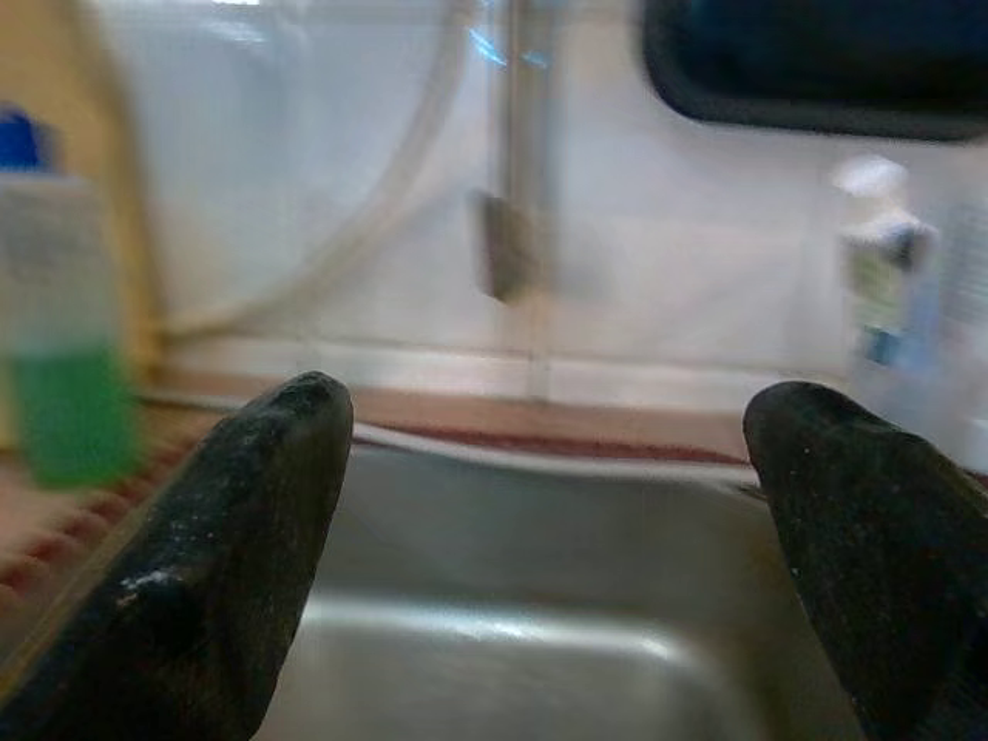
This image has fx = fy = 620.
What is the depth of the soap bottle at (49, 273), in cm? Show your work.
True size ≈ 19.5 cm
Edge pixels: (23, 115), (85, 485)
Size in pixels = √((85 - 23)² + (485 - 115)²) = 375 px
Depth = focal length · true size / size in pixels = 620 · 19.5 / 375 = 32.2 cm
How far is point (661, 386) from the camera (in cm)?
47.8
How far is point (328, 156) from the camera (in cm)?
45.1
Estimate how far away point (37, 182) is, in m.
0.299
